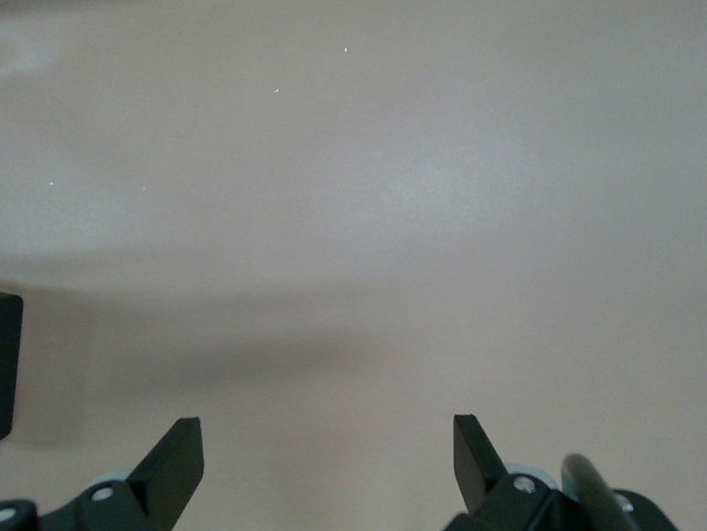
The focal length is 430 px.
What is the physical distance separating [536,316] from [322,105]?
436 mm

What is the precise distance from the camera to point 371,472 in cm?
65.5

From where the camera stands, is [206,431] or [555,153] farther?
[206,431]

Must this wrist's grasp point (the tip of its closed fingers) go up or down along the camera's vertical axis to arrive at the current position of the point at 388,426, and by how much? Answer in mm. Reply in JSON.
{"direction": "down", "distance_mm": 182}

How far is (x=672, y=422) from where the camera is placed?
63.3cm

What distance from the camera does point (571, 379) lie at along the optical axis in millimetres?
632

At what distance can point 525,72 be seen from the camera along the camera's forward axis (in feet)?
1.950

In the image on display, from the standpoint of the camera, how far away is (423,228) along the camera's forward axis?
0.619 metres

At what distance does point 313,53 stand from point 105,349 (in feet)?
1.766

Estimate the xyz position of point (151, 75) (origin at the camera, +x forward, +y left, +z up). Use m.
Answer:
(0.611, 0.295, 0.276)

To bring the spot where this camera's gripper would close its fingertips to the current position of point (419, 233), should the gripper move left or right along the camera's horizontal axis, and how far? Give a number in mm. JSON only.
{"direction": "right", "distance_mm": 102}

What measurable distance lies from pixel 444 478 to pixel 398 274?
12.69 inches

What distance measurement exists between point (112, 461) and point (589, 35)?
949mm

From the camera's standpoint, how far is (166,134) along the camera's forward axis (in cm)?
61.8

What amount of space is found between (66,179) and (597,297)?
800 millimetres

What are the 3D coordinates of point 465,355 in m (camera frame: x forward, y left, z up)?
(0.634, -0.162, -0.131)

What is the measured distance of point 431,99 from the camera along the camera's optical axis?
23.69 inches

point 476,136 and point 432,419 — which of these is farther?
point 432,419

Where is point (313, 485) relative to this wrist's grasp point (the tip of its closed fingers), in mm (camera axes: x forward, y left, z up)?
(496, 56, -278)

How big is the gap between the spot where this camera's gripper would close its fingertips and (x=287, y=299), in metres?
0.480

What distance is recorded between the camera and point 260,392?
0.649m

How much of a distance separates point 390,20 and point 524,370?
53.8 centimetres

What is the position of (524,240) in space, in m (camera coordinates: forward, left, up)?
(0.616, -0.242, 0.038)

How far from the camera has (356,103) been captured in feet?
1.987
